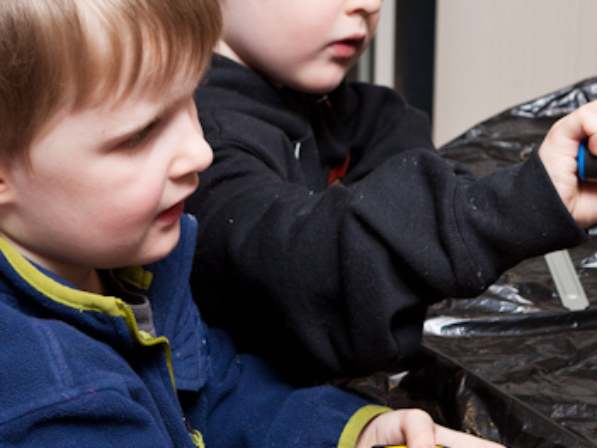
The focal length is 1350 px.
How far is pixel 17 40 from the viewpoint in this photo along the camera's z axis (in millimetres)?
673

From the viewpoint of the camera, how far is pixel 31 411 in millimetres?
654

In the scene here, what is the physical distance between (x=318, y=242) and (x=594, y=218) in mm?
172

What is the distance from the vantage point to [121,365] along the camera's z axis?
2.39 feet

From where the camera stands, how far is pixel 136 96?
70 cm

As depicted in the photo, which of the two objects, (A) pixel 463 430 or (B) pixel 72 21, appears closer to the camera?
(B) pixel 72 21

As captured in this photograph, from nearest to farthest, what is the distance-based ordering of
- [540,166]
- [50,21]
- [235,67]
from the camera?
[50,21]
[540,166]
[235,67]

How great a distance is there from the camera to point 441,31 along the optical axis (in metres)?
2.17

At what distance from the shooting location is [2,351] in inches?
26.6

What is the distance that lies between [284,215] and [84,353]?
8.0 inches

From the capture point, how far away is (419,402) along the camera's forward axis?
94 cm

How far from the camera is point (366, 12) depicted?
99cm

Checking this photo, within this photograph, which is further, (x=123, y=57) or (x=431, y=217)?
(x=431, y=217)

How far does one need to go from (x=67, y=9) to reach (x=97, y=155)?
8 centimetres

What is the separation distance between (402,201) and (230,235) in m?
0.13

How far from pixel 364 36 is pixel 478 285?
0.87ft

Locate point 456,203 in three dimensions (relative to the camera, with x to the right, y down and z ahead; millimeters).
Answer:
(96, -12, 815)

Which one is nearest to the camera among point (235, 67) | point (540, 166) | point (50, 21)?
point (50, 21)

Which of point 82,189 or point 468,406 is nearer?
point 82,189

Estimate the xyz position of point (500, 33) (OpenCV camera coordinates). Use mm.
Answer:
(327, -308, 2157)

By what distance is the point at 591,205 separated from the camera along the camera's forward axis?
83cm

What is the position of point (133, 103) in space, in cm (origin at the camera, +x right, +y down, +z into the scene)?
(-8, -6, 70)

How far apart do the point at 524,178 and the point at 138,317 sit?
0.79 feet
